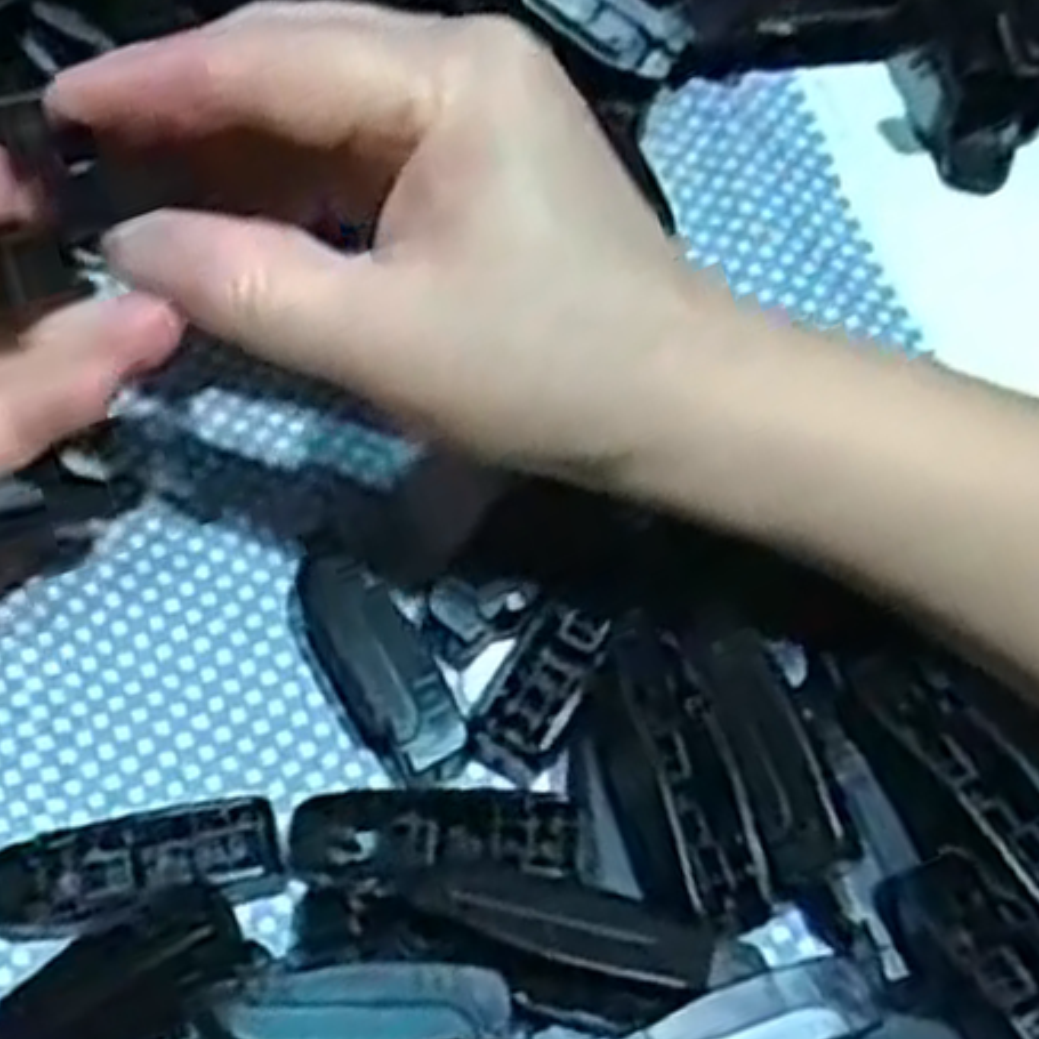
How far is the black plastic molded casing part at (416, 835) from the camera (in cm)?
31.3
